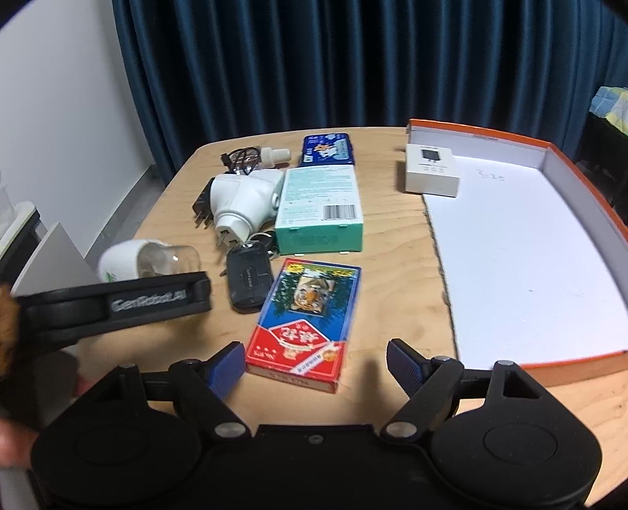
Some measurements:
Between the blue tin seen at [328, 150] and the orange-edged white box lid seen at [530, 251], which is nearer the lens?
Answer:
the orange-edged white box lid
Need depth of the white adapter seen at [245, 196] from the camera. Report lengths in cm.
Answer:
22.2 cm
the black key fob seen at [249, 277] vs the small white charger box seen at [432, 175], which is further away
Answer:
the small white charger box
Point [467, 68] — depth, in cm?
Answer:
71.5 cm
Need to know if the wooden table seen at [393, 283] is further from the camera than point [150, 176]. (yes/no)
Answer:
no
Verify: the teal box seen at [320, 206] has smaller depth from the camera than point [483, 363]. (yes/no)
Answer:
no
